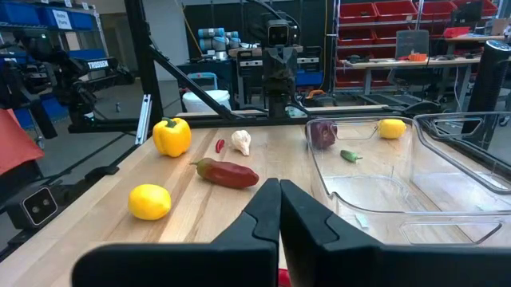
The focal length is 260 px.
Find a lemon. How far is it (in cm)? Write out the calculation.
Location: (149, 196)
Edges: (128, 202), (170, 202)
Span in the image = 170 - 128 = 42 px
Real span ~ 5.6 cm
Distance from the camera = focal length * real span / span in the image = 260 * 5.6 / 42 = 34.7 cm
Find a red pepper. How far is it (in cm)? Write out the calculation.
Location: (231, 175)
Edges: (221, 185), (227, 162)
Span in the image = sqrt((227 - 221)**2 + (185 - 162)**2) = 24 px
Real span ~ 4.2 cm
Distance from the camera = focal length * real span / span in the image = 260 * 4.2 / 24 = 45.5 cm
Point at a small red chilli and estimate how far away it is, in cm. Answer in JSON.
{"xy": [220, 143], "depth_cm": 62.5}
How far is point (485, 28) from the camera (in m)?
3.506
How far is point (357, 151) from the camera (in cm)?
56.2
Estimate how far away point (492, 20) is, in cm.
345.1
